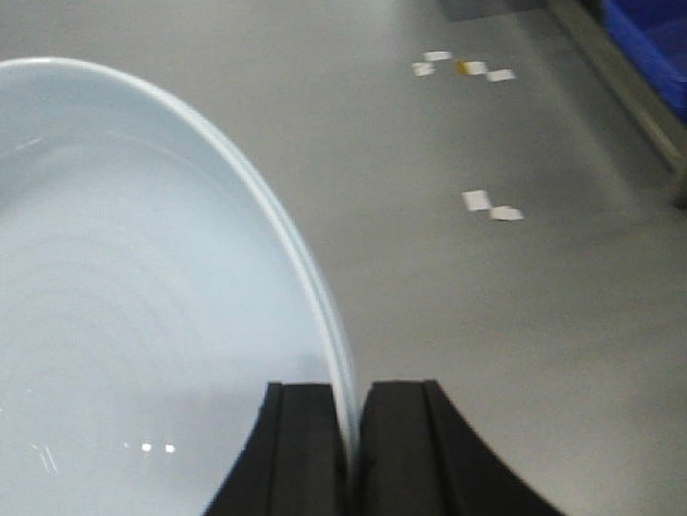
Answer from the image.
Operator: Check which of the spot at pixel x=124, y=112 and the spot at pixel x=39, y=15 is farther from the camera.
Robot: The spot at pixel x=39, y=15
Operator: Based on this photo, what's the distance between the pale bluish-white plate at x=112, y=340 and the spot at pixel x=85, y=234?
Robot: Approx. 33 mm
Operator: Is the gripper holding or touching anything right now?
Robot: Yes, it is gripping the rim of a pale, smooth, round dish that looks like a plate.
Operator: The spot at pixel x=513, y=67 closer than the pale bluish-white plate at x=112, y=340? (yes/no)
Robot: No
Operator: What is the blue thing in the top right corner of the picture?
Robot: It looks like part of a blue plastic bin or basket, only partly in view.
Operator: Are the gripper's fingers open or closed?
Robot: Closed on the rim
